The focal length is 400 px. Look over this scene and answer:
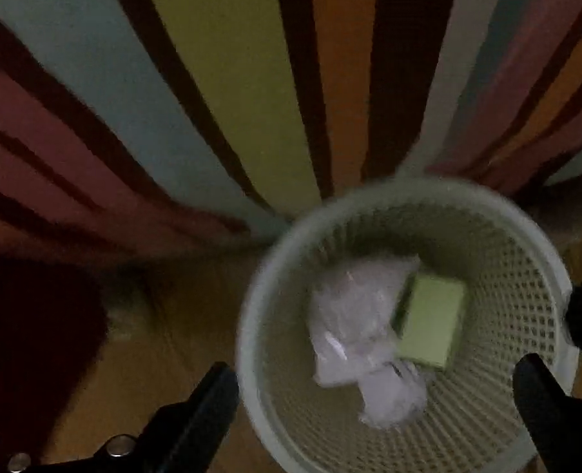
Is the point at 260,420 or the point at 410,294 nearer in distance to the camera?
the point at 260,420

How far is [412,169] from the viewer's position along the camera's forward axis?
216 mm

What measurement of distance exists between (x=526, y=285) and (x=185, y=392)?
1.358 feet

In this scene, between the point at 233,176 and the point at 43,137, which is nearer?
the point at 43,137

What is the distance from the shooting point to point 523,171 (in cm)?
25.5

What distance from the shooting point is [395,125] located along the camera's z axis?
15.6cm

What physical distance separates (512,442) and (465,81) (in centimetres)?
27.3

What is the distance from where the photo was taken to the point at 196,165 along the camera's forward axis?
6.37 inches

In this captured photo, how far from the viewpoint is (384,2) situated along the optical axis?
9.0cm

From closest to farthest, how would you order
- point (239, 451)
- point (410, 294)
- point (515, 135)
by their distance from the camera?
point (515, 135), point (410, 294), point (239, 451)

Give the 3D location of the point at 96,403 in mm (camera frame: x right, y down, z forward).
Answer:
(-282, 218, 470)

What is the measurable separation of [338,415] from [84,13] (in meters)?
0.356

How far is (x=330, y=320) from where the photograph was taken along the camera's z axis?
0.335 meters

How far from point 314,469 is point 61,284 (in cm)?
24.3

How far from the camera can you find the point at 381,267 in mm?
343

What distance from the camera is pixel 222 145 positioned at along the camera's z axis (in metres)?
0.151

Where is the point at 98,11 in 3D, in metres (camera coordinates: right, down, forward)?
(-0.049, -0.053, 0.076)

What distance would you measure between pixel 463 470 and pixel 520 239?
0.188m

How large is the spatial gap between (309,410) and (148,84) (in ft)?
0.944

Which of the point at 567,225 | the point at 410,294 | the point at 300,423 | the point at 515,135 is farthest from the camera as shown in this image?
the point at 567,225

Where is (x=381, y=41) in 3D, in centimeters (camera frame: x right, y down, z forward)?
(2.4, -5.8, 10.6)

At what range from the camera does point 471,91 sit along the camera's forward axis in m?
0.133

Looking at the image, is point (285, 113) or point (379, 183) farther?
point (379, 183)
